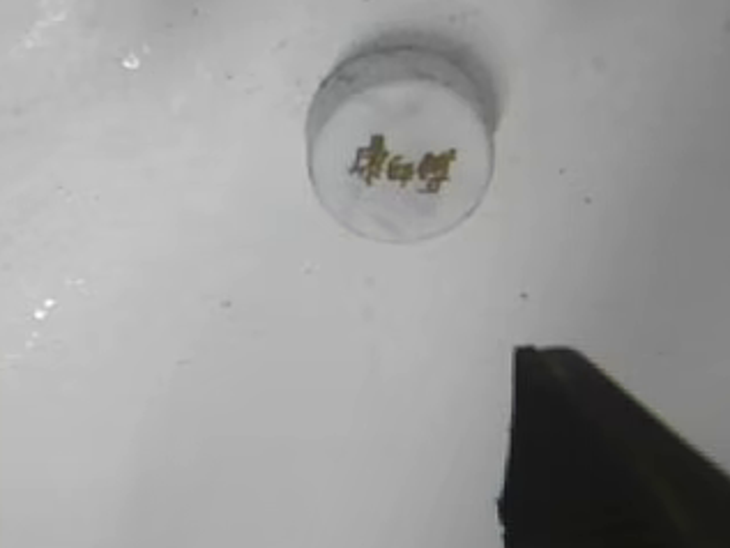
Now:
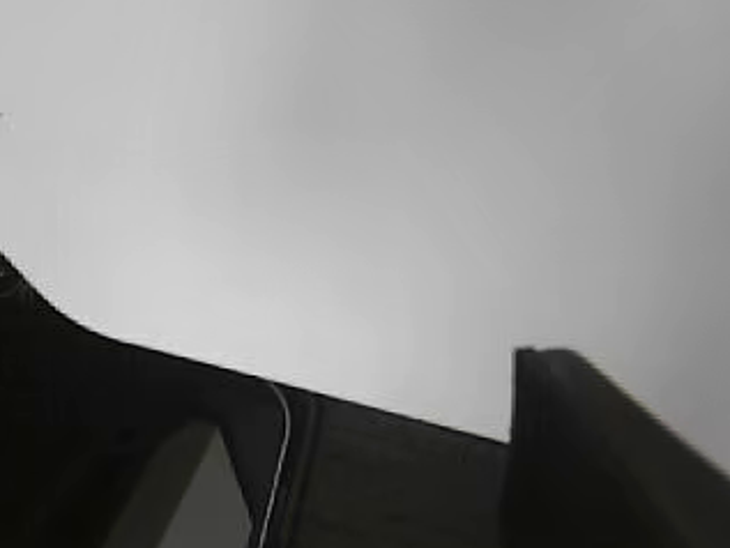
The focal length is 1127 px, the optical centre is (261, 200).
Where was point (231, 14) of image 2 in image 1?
out of view
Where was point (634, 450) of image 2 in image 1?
on the gripper
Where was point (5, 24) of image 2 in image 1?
out of view
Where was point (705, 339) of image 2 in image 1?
out of view
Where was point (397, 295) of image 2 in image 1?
out of view
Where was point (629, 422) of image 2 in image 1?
on the gripper
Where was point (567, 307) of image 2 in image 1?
out of view
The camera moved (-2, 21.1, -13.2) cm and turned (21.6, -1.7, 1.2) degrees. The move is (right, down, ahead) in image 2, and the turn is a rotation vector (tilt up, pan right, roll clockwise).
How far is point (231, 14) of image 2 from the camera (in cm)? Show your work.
Match in image 1: out of view, so can't triangulate
Depth by eye: about 32.4 cm
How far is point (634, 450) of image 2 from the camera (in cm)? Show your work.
Match in image 1: it moves with the camera, so can't triangulate
Depth by eye: about 9.5 cm
